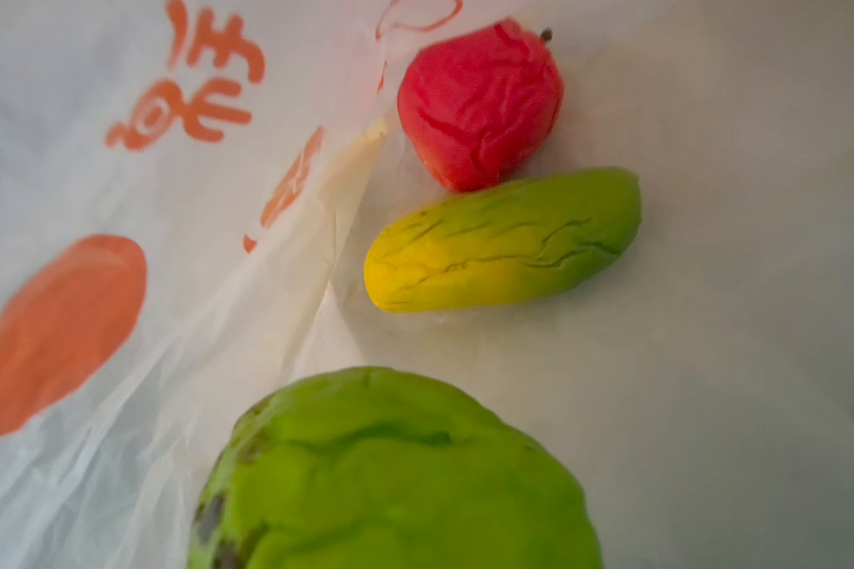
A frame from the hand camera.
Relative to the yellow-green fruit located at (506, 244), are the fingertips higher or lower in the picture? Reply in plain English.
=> The fingertips are lower in the picture.
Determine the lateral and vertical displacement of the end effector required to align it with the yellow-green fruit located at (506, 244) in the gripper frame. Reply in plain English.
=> Relative to where the gripper currently aims, the yellow-green fruit located at (506, 244) lies 1.6 inches right and 1.2 inches up.
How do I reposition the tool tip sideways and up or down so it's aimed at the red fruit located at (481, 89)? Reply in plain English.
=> Aligning the claw with the red fruit located at (481, 89) in the tool frame takes 1.2 inches right and 3.3 inches up.
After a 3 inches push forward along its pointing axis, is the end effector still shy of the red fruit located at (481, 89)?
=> Yes.
